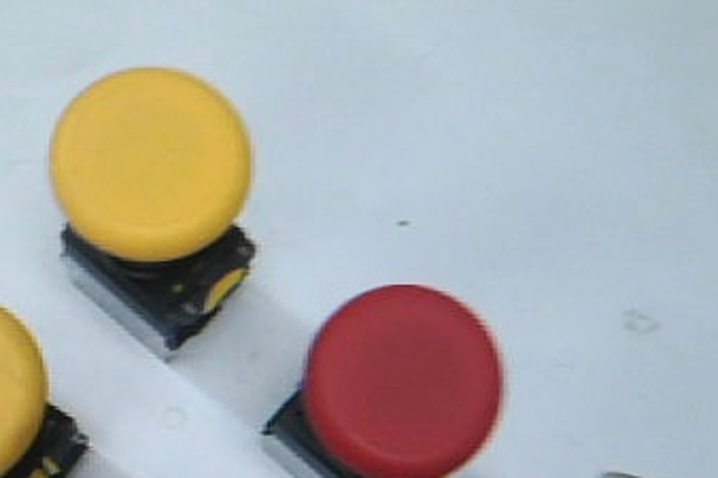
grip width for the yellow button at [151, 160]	37 millimetres
